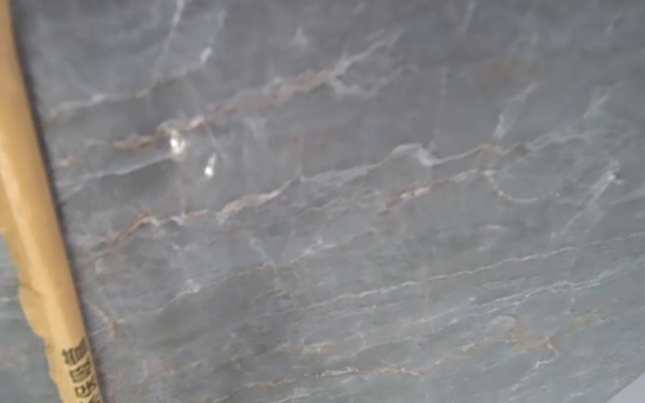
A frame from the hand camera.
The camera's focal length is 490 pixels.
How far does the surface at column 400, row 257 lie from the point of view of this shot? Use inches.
5.1 in
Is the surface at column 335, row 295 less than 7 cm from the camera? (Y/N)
N
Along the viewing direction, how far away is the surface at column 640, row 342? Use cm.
23.8 cm
